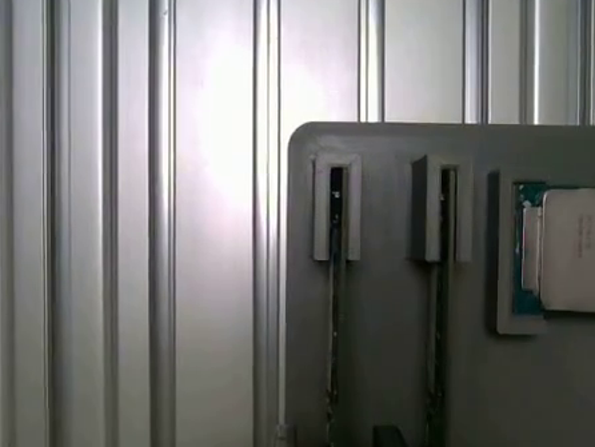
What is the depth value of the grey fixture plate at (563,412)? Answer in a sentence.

The image puts the grey fixture plate at (563,412) at a depth of 191 millimeters.

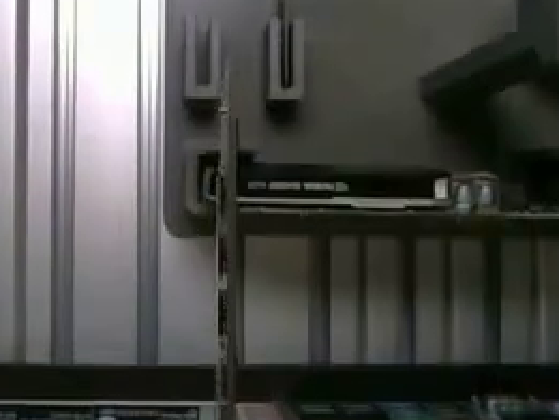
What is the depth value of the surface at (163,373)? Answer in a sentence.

The image puts the surface at (163,373) at a depth of 371 millimeters.

